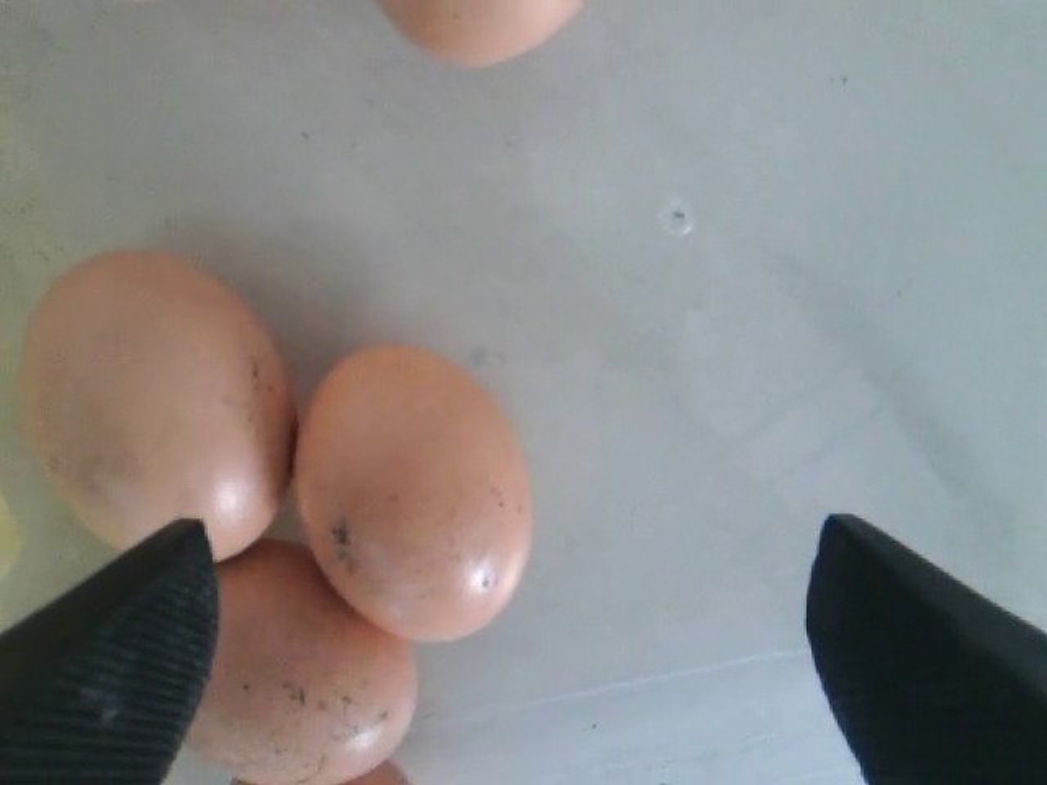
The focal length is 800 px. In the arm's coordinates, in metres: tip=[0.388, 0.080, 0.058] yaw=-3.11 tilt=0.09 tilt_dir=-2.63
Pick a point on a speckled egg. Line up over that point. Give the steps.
Speckled egg: pixel (413, 493)
Spot straight below the gripper: (509, 524)
Error right in the picture ≈ -0.016 m
Error up in the picture ≈ 0.006 m
Picture right, in the arm's axes = (cos(yaw), sin(yaw)) = (cos(-3.11), sin(-3.11)) = (-1.000, -0.032)
Picture up, in the arm's axes = (-sin(yaw), cos(yaw)) = (0.032, -1.000)
Move = error right * picture right + error up * picture up = -0.016 * (-1.000, -0.032) + 0.006 * (0.032, -1.000) = (0.016, -0.005) m
Target = tip + move = (0.388, 0.080) + (0.016, -0.005) = (0.404, 0.075) m
Length of the move = sqrt(0.016^2 + (-0.005)^2) = 0.017 m
Lined up before the move (within 0.02 m)? 0.017 < 0.02, so yes
